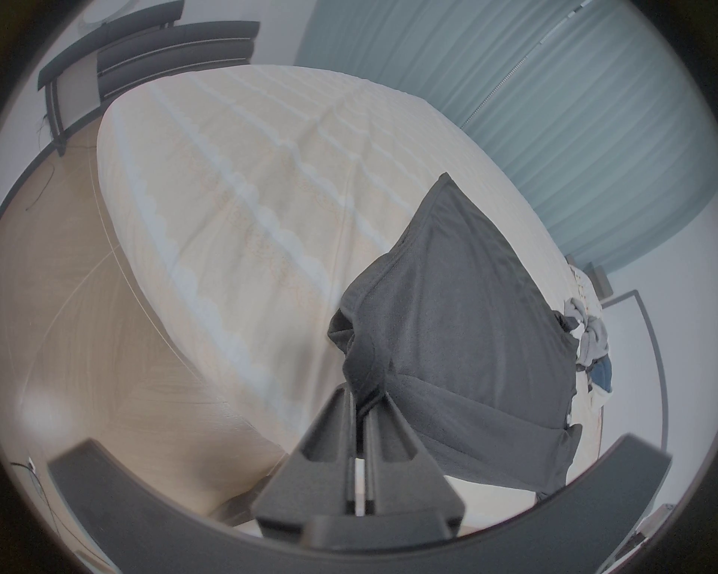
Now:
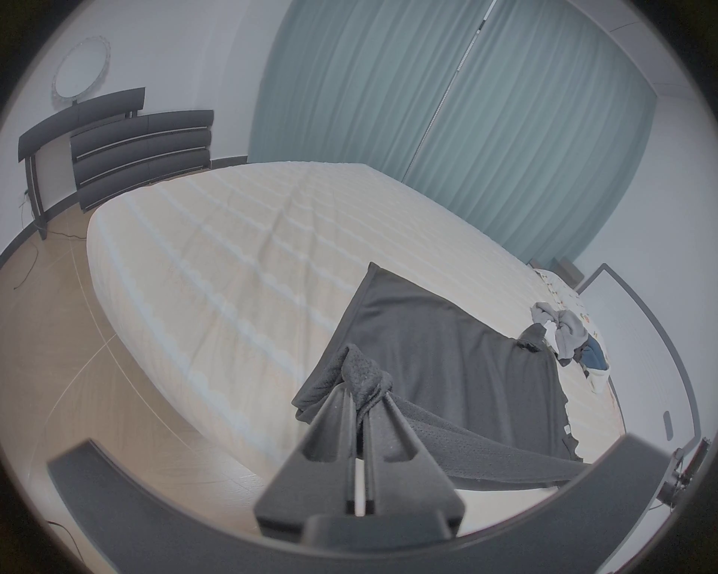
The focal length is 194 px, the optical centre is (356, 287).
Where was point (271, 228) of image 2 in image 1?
[318, 121]
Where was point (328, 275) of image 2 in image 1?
[382, 185]
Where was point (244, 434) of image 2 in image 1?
[238, 369]
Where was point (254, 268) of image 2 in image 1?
[291, 154]
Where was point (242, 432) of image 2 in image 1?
[235, 365]
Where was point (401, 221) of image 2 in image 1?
[461, 161]
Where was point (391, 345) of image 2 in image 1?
[448, 286]
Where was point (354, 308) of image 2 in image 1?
[410, 229]
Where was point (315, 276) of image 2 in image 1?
[366, 181]
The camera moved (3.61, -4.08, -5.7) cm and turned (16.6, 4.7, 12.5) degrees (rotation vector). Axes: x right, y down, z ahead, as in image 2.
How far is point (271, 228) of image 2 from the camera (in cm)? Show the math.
Same point in image 1: (318, 121)
Lens distortion: too large to triangulate
Depth by eye ≈ 33.1 cm
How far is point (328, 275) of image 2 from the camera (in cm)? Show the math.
Same point in image 1: (382, 185)
Lens distortion: too large to triangulate
Depth by eye ≈ 30.4 cm
